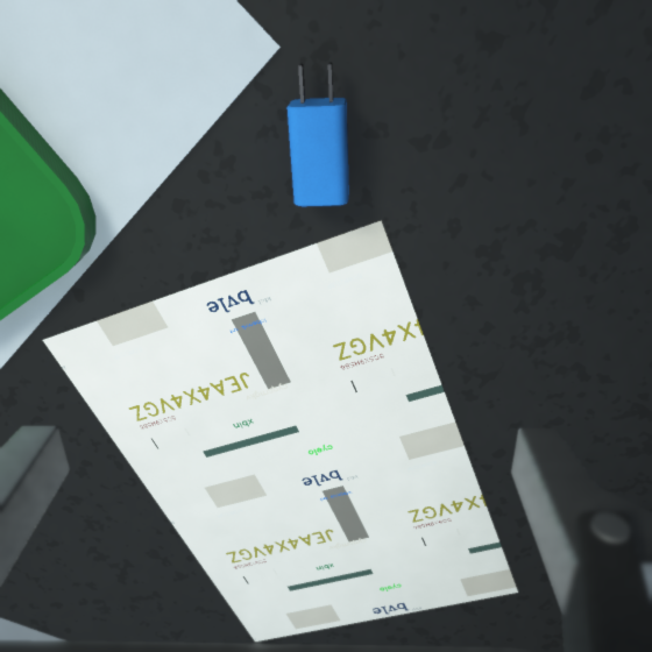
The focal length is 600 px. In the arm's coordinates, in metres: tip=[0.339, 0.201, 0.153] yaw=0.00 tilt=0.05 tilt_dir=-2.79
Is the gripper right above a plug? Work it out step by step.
Plug: pixel (319, 147)
Where the gripper would land: (339, 167)
Gap right in the image ≈ -0.008 m
Gap up in the image ≈ 0.009 m
Image right, in the arm's axes = (cos(yaw), sin(yaw)) = (cos(0.00), sin(0.00)) = (1.000, 0.000)
Image up, in the arm's axes = (-sin(yaw), cos(yaw)) = (0.000, 1.000)
Move = gap right × image right + gap up × image up = -0.008 × (1.000, 0.000) + 0.009 × (0.000, 1.000) = (-0.008, 0.009) m
Target = tip + move = (0.339, 0.201) + (-0.008, 0.009) = (0.331, 0.210) m
Distance to move = √((-0.008)² + 0.009²) = 0.012 m
Lined up (within 0.02 m)? 0.012 < 0.02, so yes
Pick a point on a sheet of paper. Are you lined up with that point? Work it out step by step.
Sheet of paper: pixel (297, 438)
Where the gripper would land: (339, 167)
Gap right in the image ≈ -0.029 m
Gap up in the image ≈ -0.175 m
Image right, in the arm's axes = (cos(yaw), sin(yaw)) = (cos(0.00), sin(0.00)) = (1.000, 0.000)
Image up, in the arm's axes = (-sin(yaw), cos(yaw)) = (0.000, 1.000)
Move = gap right × image right + gap up × image up = -0.029 × (1.000, 0.000) + (-0.175) × (0.000, 1.000) = (-0.029, -0.175) m
Target = tip + move = (0.339, 0.201) + (-0.029, -0.175) = (0.310, 0.026) m
Distance to move = √((-0.029)² + (-0.175)²) = 0.177 m
Lined up (within 0.02 m)? 0.177 ≥ 0.02, so no
